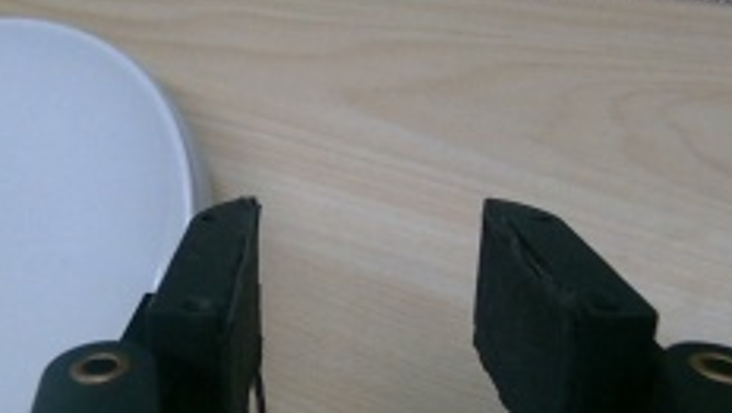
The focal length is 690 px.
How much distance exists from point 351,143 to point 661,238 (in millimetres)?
85

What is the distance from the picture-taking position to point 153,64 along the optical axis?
234 millimetres

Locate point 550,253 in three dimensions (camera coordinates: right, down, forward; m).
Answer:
(0.022, 0.006, 0.083)

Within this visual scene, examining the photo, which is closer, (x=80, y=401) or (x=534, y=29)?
(x=80, y=401)

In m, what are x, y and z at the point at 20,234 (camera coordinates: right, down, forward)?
(-0.105, 0.009, 0.199)

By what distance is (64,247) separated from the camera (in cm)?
19.4

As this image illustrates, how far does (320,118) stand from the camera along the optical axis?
0.682 feet

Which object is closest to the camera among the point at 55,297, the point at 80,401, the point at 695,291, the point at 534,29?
the point at 80,401

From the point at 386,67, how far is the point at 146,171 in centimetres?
7.9

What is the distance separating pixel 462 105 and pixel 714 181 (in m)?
0.067

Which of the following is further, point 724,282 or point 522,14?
point 522,14

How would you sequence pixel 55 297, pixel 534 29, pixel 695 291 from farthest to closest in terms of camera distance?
1. pixel 534 29
2. pixel 55 297
3. pixel 695 291

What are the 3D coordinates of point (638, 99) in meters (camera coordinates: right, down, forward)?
(0.073, -0.029, 0.192)

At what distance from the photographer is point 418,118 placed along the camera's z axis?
0.201 m

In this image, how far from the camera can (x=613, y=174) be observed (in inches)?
7.09

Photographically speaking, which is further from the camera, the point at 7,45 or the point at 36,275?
the point at 7,45

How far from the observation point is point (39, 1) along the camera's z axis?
0.266 metres

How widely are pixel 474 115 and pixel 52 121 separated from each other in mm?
134

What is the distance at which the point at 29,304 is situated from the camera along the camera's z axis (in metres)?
0.186

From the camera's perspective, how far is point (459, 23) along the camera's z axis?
0.716 ft

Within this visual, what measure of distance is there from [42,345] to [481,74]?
0.478 feet

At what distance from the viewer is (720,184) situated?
0.571 feet

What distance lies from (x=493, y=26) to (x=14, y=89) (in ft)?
0.520
